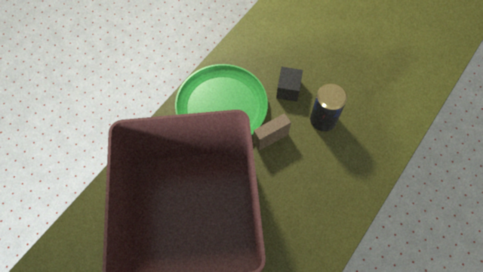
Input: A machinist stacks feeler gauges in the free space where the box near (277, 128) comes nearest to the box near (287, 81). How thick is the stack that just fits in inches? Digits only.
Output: 2.8
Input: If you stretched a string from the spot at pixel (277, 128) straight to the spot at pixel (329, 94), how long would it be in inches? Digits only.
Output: 5.4
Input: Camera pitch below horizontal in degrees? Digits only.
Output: 66
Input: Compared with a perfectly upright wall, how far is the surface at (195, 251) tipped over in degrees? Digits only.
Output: 90
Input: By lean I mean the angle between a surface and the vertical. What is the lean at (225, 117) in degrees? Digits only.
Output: 0
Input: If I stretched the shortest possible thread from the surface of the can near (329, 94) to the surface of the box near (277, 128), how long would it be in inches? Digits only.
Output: 2.4
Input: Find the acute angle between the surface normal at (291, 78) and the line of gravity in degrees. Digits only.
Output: 0
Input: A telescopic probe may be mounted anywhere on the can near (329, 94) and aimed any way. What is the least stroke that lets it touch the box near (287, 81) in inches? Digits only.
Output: 1.8
